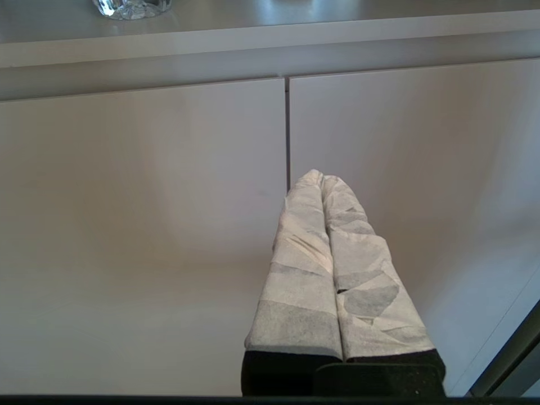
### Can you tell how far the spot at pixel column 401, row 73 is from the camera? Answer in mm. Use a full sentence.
The camera sees the spot at pixel column 401, row 73 at a depth of 357 mm.

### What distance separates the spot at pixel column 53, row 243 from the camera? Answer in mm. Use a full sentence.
In camera coordinates, the spot at pixel column 53, row 243 has a depth of 429 mm.

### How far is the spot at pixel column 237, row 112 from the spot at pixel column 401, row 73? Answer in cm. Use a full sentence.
A straight line from the spot at pixel column 237, row 112 to the spot at pixel column 401, row 73 would be 16.5 cm long.

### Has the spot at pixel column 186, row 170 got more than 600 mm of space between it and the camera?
no

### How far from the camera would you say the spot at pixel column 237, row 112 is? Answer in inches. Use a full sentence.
In this image, the depth of the spot at pixel column 237, row 112 is roughly 14.0 in.

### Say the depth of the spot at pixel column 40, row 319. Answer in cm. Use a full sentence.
The camera sees the spot at pixel column 40, row 319 at a depth of 51.9 cm.

